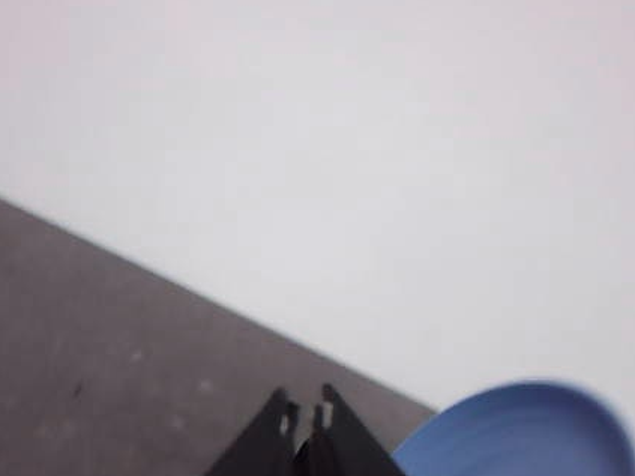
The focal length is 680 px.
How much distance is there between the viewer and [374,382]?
81.9cm

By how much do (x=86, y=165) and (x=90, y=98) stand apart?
72 millimetres

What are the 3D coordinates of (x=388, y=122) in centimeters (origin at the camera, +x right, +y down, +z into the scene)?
(7.6, -12.5, 73.7)

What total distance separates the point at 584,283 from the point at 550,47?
0.27m

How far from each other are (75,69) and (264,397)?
1.284 feet

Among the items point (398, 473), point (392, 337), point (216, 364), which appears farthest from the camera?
point (392, 337)

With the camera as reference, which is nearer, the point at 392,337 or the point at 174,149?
the point at 174,149

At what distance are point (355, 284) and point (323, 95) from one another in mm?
217

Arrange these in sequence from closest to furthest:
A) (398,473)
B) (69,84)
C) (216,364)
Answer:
1. (398,473)
2. (216,364)
3. (69,84)

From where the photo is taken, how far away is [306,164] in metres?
0.75

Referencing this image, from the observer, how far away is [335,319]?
2.605 feet

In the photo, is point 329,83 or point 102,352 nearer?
point 102,352

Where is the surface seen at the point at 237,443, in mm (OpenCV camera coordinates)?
(-12, 31, 102)

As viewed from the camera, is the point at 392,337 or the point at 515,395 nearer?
the point at 515,395

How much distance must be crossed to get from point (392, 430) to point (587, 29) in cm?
46.3

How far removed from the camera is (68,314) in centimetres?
58.3

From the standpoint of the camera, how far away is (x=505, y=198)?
2.499 ft

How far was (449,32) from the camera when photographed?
714 mm

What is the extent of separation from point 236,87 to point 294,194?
5.14 inches

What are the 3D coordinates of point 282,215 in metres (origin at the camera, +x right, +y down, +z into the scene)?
(-0.039, -0.025, 0.761)

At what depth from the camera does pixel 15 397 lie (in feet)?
1.46

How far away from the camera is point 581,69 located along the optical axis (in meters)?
0.72

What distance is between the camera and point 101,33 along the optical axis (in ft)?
2.31
